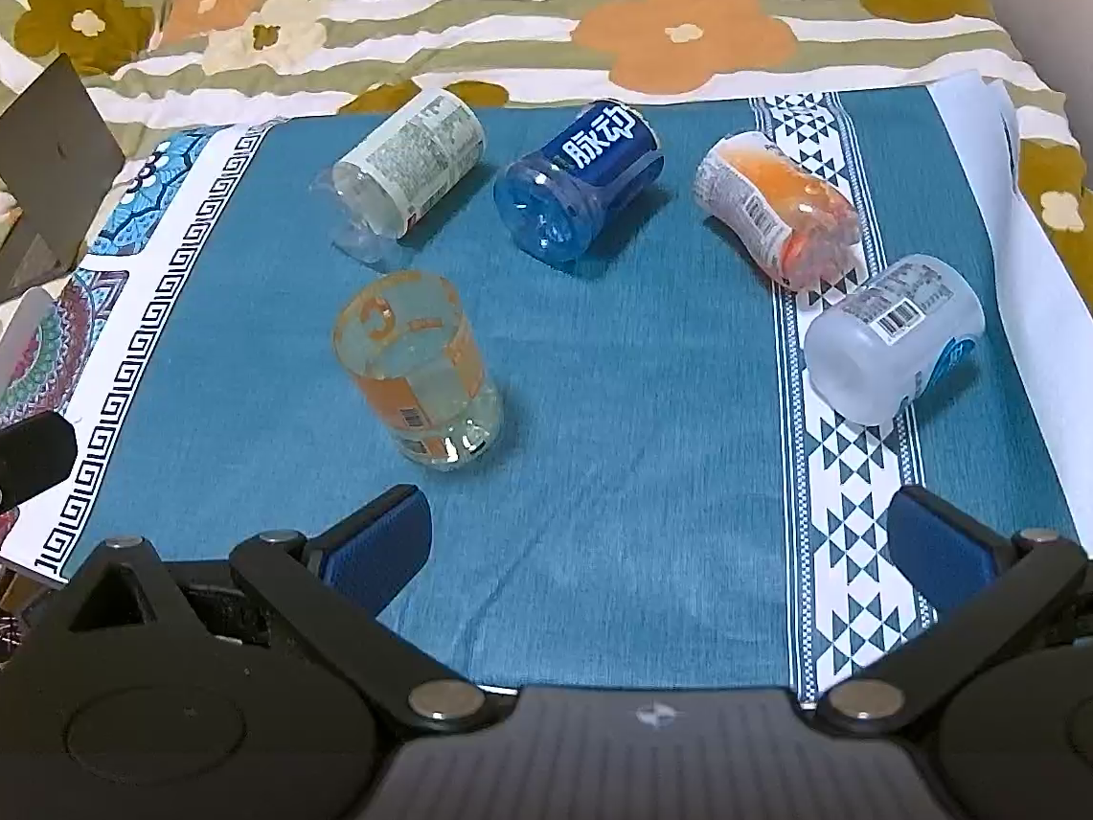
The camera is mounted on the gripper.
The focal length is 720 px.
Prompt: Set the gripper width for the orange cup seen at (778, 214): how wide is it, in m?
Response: About 0.054 m.

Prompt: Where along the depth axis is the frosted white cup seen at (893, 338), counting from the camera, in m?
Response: Looks like 0.306 m.

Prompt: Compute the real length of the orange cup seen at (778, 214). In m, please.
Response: 0.103 m or so.

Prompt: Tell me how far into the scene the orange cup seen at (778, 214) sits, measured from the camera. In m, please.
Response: Estimated at 0.363 m.

